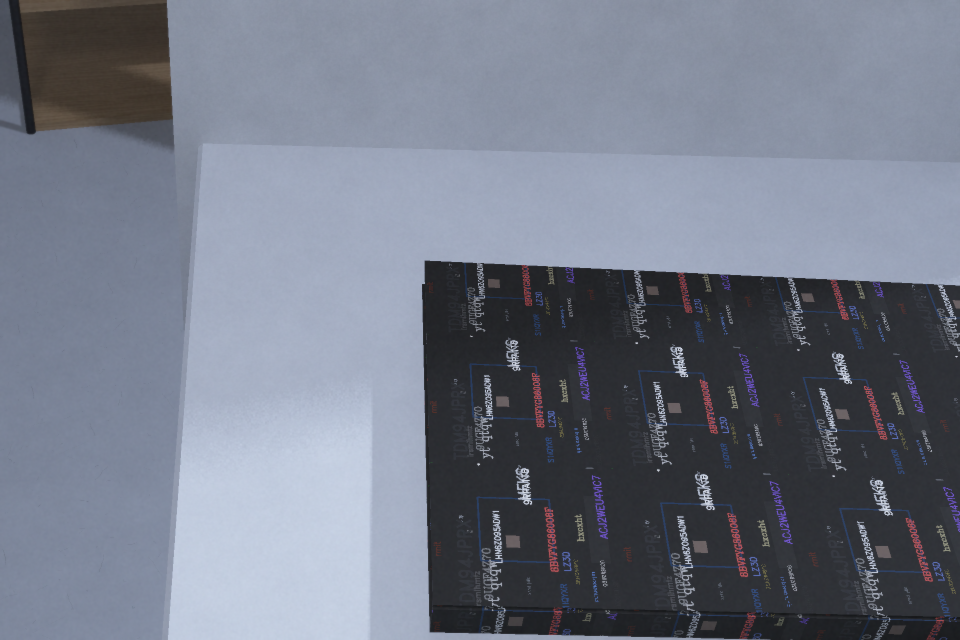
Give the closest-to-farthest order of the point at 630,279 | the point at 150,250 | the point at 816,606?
the point at 816,606, the point at 630,279, the point at 150,250

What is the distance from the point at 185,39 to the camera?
59.5 centimetres

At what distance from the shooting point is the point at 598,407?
52.4cm

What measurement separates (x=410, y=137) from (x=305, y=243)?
0.078 m

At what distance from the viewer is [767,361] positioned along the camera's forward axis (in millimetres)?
550

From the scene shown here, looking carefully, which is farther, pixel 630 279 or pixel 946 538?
pixel 630 279

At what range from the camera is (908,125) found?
0.660m

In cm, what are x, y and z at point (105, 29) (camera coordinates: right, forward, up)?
(-47.6, 188.9, 36.9)

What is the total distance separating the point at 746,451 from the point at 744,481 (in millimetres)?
14

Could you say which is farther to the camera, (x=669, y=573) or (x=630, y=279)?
(x=630, y=279)

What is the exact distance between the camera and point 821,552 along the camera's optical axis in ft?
1.598

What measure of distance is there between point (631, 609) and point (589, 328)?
0.412 ft

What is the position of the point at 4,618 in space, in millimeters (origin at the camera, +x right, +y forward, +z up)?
(-404, 1262, -253)

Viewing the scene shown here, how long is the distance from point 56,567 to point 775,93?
888 millimetres

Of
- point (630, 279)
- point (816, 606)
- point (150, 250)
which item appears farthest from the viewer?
point (150, 250)

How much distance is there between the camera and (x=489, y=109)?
0.633 m

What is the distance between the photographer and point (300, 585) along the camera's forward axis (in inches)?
18.62

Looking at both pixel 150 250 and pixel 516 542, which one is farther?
pixel 150 250

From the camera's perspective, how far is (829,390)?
542 millimetres

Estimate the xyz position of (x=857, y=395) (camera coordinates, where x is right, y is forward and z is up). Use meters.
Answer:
(0.138, 0.542, -0.028)

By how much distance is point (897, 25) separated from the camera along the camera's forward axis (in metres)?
0.622

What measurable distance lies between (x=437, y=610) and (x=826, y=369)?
0.602 ft

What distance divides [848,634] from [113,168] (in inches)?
54.05
